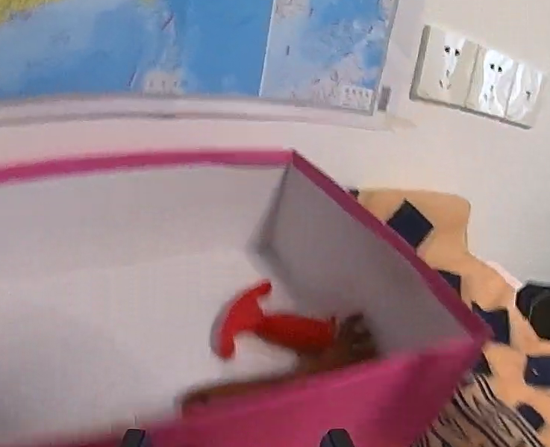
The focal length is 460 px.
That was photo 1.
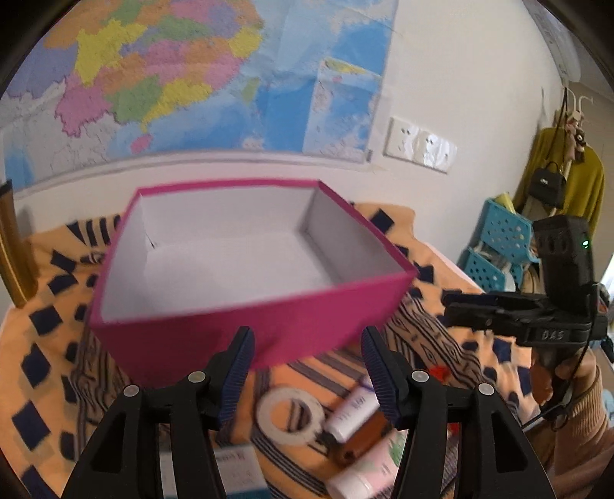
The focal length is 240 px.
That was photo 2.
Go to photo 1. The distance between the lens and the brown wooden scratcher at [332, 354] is 11.9 inches.
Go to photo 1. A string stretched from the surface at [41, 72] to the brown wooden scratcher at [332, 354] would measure 12.1 inches.
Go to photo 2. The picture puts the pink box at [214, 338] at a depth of 6.2 inches.
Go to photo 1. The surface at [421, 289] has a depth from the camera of 11.0 inches.
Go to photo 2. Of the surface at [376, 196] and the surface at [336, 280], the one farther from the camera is the surface at [376, 196].
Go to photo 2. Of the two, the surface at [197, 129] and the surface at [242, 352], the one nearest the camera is the surface at [242, 352].
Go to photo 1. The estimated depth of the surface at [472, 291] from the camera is 18.7 inches.
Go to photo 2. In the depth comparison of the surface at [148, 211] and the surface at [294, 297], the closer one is the surface at [294, 297].
